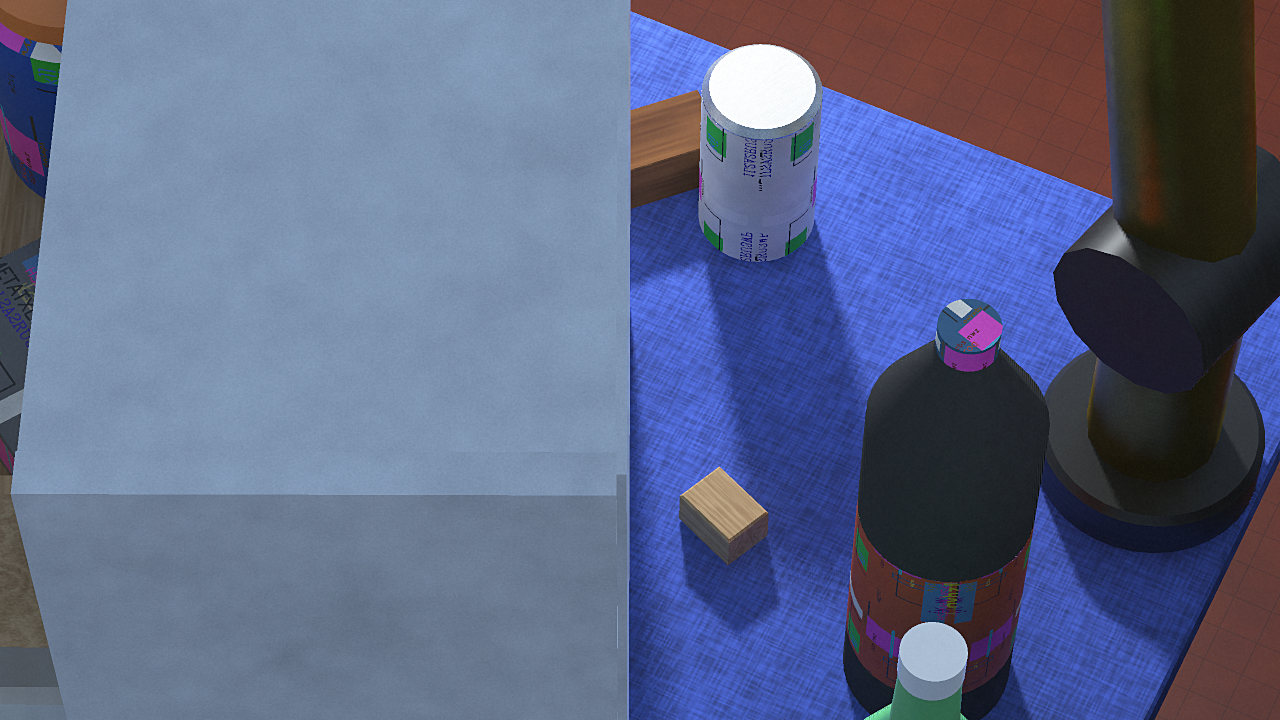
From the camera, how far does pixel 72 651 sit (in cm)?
140.3

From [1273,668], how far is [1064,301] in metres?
0.90

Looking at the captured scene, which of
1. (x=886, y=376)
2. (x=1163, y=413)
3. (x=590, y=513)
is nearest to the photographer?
(x=590, y=513)

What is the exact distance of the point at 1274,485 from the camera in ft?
9.35

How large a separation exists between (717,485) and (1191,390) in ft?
0.85

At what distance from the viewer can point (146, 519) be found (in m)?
1.33

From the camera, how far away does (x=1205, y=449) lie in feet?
6.64

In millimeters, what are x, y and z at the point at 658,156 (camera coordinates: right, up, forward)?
(10, 115, 2150)

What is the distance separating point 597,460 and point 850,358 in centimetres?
80.7

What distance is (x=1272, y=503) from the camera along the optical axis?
9.316 ft

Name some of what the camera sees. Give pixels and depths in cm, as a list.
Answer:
- can (759, 152): 206.5 cm
- block (723, 515): 203.0 cm

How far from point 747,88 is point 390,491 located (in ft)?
2.60

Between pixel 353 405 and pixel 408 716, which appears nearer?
pixel 353 405

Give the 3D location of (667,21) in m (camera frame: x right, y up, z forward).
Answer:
(0.022, 0.276, 3.099)

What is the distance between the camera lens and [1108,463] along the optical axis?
2036 millimetres

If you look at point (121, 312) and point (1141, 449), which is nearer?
point (121, 312)

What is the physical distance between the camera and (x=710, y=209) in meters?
2.13

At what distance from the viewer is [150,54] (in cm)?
142.4
